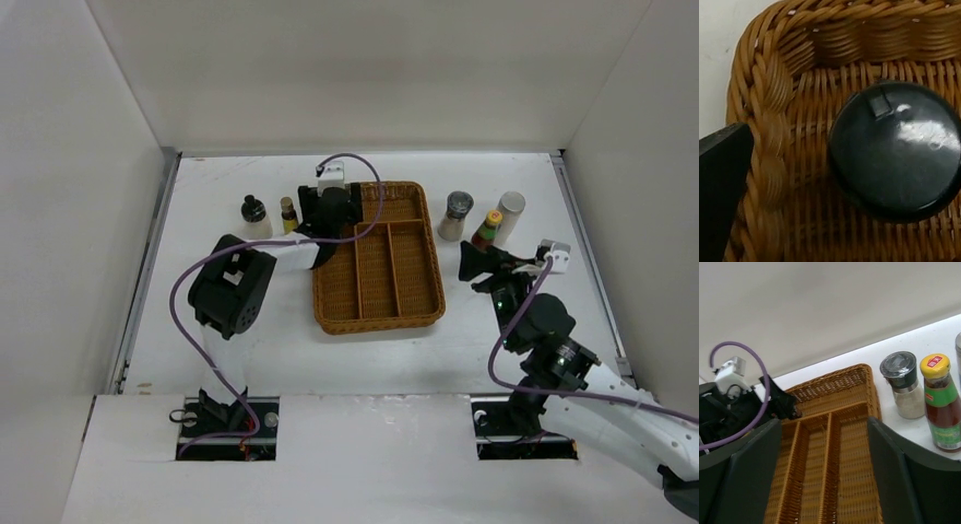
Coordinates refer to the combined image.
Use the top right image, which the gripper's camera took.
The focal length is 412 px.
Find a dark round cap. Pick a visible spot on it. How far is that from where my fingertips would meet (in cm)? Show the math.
Where the fingertips would meet: at (864, 133), depth ≈ 14.9 cm
Dark round cap: at (898, 150), depth ≈ 11.6 cm
Forward = object depth − fingertip depth = 11.6 − 14.9 = -3.3 cm
Right of the fingertips ≈ 1.1 cm
Down from the fingertips ≈ 0.1 cm
Total distance = √(forward² + right² + down²) = √((-3.3)² + 1.1² + 0.1²) = 3.5 cm
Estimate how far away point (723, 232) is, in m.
0.126
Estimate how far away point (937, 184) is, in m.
0.114
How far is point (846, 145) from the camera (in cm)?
11.7
